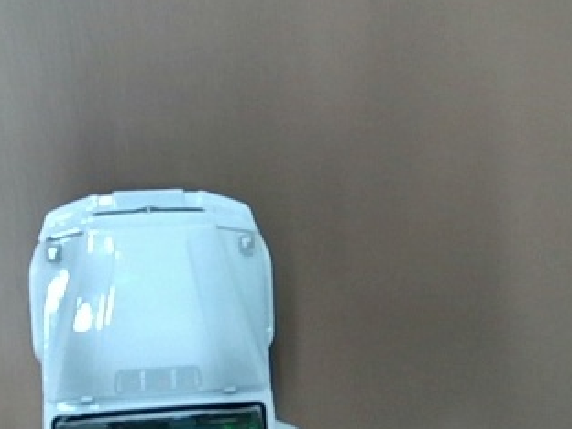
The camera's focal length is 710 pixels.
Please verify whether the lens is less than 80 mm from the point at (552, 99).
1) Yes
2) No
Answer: 2)
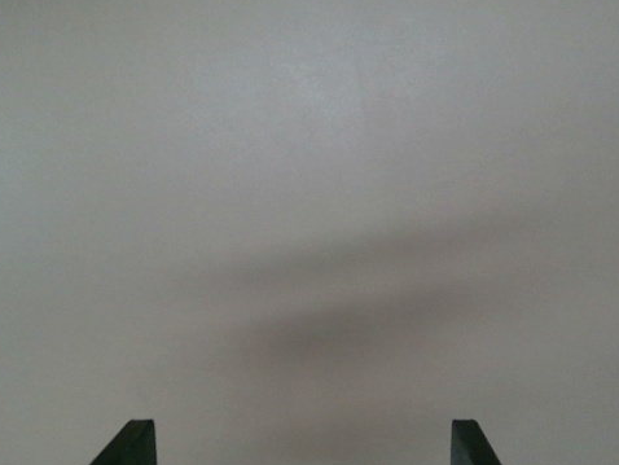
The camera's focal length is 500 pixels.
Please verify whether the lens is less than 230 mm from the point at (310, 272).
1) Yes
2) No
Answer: 2)
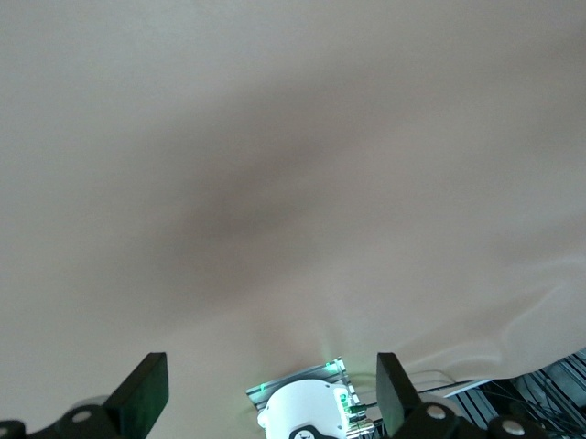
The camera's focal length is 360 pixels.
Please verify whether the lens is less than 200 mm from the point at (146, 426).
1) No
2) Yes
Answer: 2)
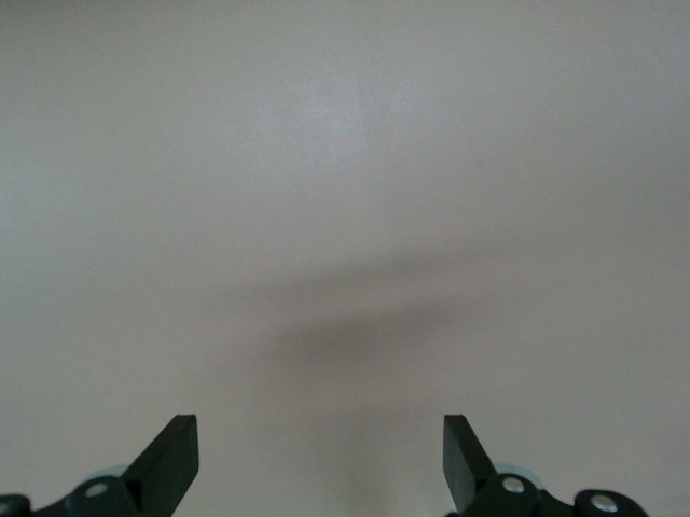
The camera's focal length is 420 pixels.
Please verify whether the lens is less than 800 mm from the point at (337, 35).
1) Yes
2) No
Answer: 1)
